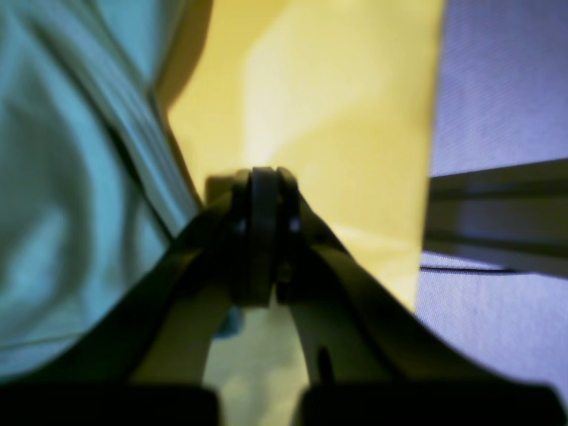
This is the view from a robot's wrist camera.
nearer of the T-shirt seen at column 3, row 194 and the spot at pixel column 548, row 62 = the T-shirt seen at column 3, row 194
camera depth of the spot at pixel column 128, row 60 = 11.0 centimetres
distance from the spot at pixel column 128, row 60 to the T-shirt seen at column 3, row 194 = 6.3 centimetres
proximity winner the spot at pixel column 328, row 60 vs the spot at pixel column 132, row 120 = the spot at pixel column 132, row 120
